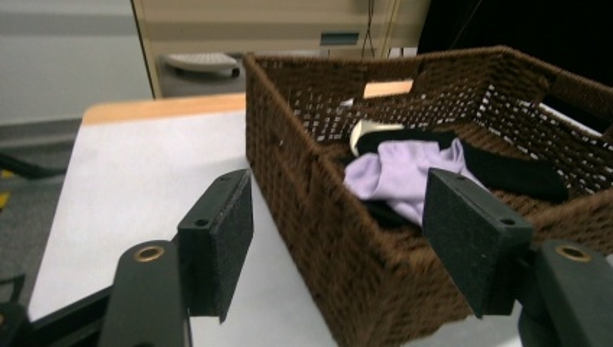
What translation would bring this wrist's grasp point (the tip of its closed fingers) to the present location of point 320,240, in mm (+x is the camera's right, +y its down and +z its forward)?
(-1, 40, 102)

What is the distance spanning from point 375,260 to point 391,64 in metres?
0.299

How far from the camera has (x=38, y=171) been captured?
1084mm

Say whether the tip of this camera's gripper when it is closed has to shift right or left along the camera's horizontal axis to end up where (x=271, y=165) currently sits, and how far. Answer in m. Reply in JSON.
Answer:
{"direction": "left", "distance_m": 0.043}

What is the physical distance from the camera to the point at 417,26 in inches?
67.20

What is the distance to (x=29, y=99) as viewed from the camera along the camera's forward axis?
4.031 feet

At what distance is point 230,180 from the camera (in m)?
0.092

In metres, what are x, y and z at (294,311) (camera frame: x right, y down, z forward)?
(-0.009, 0.106, 0.239)

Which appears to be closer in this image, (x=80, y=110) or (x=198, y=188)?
(x=198, y=188)

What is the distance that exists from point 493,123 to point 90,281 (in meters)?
0.538

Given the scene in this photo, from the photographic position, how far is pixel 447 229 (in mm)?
87

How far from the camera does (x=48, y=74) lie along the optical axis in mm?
1203

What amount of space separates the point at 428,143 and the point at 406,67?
0.104 metres

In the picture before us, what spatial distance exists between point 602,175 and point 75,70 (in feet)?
5.188

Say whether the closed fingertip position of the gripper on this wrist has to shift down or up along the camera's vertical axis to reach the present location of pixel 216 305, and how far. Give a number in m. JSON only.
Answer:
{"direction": "down", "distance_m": 0.025}

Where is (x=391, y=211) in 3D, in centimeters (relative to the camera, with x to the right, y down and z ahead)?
(8.5, 3.9, 31.1)

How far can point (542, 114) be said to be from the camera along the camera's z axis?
16.23 inches

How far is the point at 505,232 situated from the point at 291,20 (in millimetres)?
1563

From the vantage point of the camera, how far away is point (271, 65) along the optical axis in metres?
0.327

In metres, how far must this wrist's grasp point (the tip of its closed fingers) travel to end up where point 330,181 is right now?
0.069

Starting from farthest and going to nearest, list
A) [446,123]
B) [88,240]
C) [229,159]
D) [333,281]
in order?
[446,123] → [229,159] → [88,240] → [333,281]

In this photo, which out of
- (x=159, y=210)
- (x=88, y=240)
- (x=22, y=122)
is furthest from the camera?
(x=22, y=122)

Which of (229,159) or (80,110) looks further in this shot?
(80,110)

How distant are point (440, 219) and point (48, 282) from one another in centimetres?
28.2

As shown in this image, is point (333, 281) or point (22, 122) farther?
point (22, 122)

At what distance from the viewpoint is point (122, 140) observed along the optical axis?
0.380 meters

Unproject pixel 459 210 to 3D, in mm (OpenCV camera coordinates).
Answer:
(40, 10, 82)
